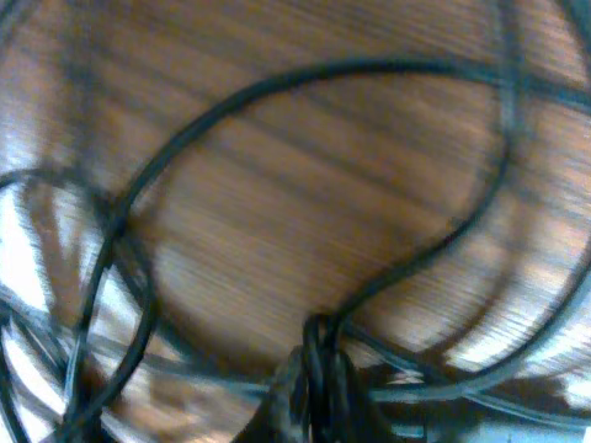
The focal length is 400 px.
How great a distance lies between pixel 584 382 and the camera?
8.7cm

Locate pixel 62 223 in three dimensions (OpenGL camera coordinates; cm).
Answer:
(-6.4, 0.0, -11.5)

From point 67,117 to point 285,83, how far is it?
2.38 inches

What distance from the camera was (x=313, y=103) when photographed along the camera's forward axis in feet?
0.31

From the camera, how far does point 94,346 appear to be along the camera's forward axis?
0.12m

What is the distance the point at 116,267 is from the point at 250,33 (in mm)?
71

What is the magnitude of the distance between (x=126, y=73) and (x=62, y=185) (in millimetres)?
36

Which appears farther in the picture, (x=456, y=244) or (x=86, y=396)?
(x=86, y=396)

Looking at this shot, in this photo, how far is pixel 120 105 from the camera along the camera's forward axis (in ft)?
0.35

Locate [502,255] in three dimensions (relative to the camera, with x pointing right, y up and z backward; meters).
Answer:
(0.047, -0.008, -0.088)

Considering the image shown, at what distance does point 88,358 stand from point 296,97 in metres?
0.10

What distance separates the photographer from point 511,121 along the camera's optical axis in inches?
3.28

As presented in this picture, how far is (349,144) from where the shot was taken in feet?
0.30

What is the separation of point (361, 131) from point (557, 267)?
0.176ft

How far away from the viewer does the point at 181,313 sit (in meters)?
0.11

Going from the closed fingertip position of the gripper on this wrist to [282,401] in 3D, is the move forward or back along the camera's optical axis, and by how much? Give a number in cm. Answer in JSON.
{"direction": "back", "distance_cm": 2.8}

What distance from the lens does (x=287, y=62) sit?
9.3 cm

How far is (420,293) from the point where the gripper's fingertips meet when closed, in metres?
0.03

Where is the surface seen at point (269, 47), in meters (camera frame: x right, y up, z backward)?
(-0.006, 0.041, -0.094)

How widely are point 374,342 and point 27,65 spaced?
0.381 feet

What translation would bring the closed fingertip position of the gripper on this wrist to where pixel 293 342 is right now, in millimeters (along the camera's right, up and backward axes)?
(-7, 3, -9)

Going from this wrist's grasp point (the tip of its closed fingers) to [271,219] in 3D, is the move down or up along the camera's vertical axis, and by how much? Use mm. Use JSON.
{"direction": "up", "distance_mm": 35}

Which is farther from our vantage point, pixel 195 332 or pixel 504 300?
pixel 195 332

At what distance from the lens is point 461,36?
3.29 inches
